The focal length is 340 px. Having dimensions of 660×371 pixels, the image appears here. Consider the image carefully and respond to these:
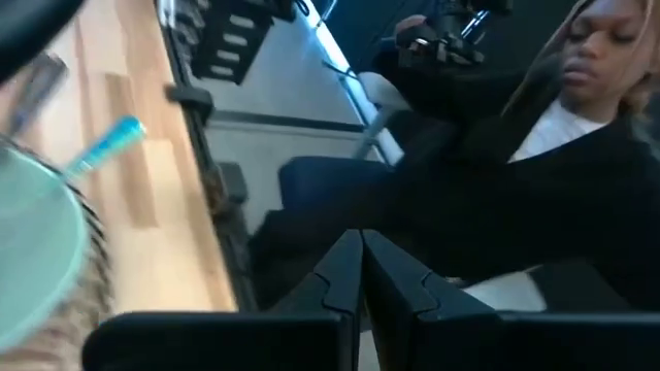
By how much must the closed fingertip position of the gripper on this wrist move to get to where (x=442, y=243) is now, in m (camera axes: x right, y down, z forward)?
(0.250, 0.110, 0.673)

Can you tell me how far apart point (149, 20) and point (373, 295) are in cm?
55.6

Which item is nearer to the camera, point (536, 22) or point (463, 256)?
point (463, 256)

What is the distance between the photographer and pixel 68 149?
1.072 feet

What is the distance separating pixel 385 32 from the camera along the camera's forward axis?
2243 millimetres

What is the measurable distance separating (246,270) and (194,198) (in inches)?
3.97

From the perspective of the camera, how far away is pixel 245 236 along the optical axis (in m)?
0.344

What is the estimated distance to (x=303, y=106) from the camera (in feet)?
6.716

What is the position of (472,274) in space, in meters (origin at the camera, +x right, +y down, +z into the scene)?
(0.319, 0.195, 0.754)

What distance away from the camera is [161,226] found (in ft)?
1.109

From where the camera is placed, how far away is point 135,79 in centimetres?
41.5

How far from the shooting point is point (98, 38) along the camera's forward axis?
41.6 centimetres

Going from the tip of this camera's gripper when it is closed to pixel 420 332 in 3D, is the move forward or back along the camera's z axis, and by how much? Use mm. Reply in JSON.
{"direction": "back", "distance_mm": 53}

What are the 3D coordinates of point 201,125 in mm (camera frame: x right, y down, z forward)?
(-170, -83, 434)

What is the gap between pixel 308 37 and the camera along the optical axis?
8.374 ft

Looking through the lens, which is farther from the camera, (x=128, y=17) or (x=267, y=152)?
(x=267, y=152)

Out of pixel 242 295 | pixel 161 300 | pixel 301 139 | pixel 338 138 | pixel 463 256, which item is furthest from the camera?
pixel 338 138

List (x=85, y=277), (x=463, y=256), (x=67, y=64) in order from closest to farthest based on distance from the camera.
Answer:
(x=85, y=277), (x=67, y=64), (x=463, y=256)

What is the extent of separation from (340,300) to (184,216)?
33.6 cm

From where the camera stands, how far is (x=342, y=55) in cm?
253.6

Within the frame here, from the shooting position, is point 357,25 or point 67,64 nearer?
point 67,64

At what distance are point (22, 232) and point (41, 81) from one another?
0.204 m

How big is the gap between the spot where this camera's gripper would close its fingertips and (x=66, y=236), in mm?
229

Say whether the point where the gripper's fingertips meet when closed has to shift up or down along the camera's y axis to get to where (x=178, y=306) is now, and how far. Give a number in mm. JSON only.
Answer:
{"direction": "down", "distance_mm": 90}

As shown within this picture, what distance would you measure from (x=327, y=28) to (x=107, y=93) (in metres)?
2.533

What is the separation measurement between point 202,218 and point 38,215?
14.9cm

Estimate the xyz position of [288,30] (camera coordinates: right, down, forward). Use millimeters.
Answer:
(-321, -1162, 2436)
